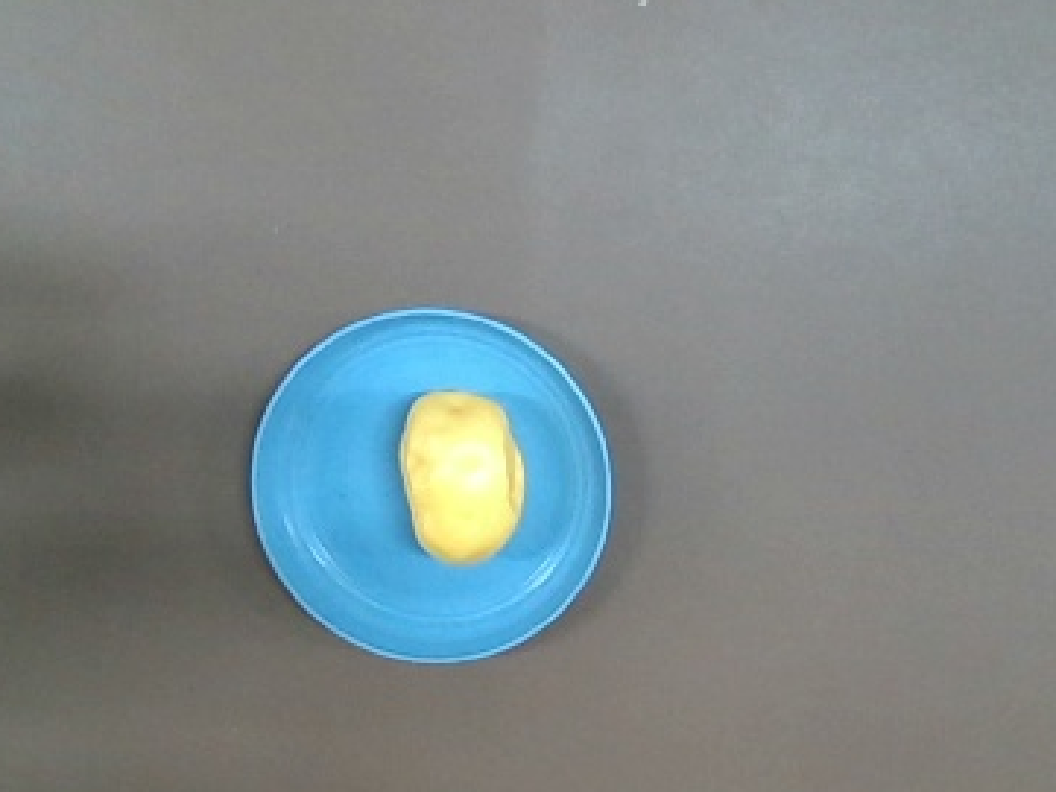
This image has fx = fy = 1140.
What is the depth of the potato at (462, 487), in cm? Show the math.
Real span ~ 9.0 cm
Opposite edges: (462, 393), (462, 562)
Span in the image = 562 - 393 = 169 px
Depth = focal length * real span / span in the image = 1140 * 9.0 / 169 = 60.7 cm
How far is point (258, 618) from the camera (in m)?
0.659
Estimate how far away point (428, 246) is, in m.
0.619
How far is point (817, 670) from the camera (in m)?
0.651
